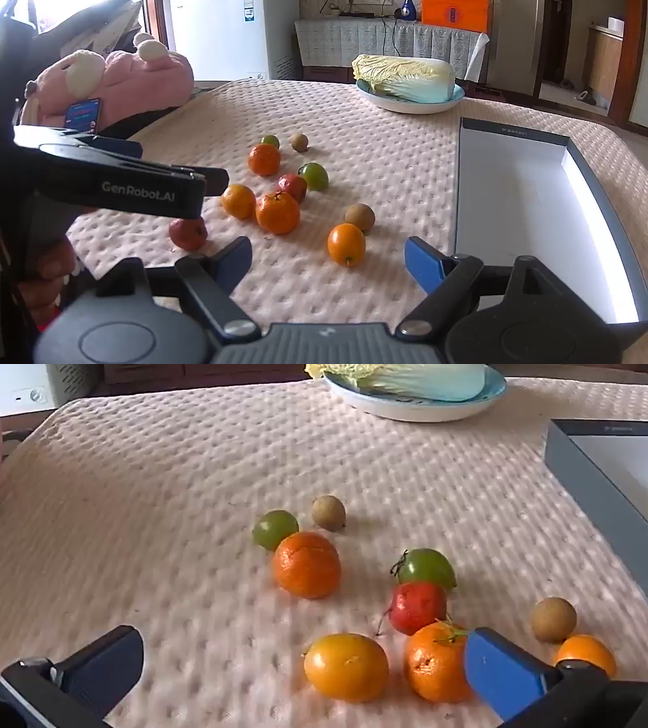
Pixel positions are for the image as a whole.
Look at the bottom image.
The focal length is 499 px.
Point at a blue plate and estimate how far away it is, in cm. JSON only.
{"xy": [420, 408], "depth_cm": 45.4}
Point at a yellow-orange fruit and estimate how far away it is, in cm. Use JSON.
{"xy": [345, 666], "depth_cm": 21.3}
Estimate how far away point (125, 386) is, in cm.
183.9
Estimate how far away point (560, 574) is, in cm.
29.1
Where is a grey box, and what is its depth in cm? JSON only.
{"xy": [614, 425], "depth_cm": 39.7}
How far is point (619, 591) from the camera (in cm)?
27.1
